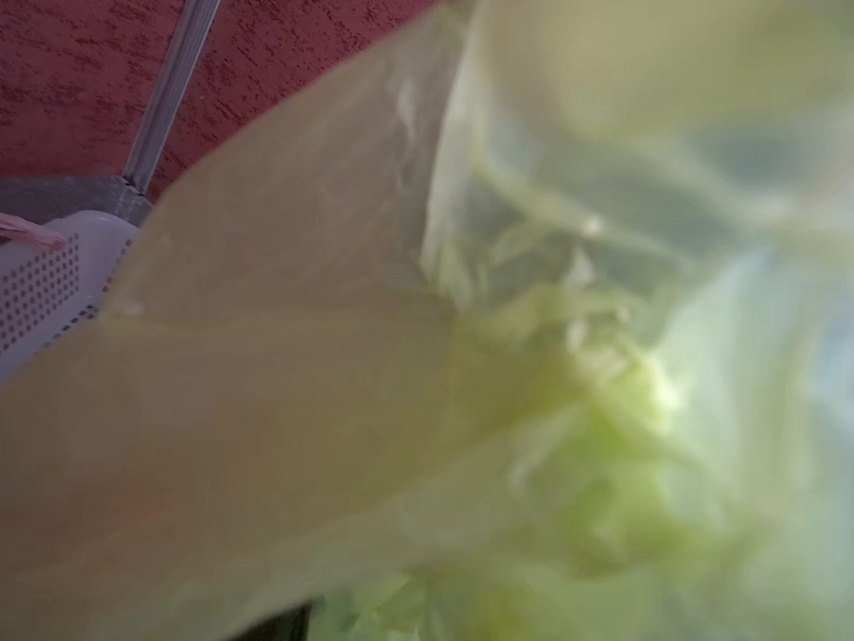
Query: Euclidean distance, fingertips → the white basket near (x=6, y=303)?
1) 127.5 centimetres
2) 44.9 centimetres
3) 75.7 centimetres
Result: 2
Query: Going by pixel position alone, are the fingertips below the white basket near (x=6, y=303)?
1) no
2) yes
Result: 2
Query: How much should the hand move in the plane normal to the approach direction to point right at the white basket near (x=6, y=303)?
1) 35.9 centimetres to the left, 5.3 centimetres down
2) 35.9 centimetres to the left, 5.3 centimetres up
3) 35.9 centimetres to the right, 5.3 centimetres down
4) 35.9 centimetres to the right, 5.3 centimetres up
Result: 1
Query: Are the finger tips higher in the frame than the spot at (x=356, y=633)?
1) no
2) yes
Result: 2
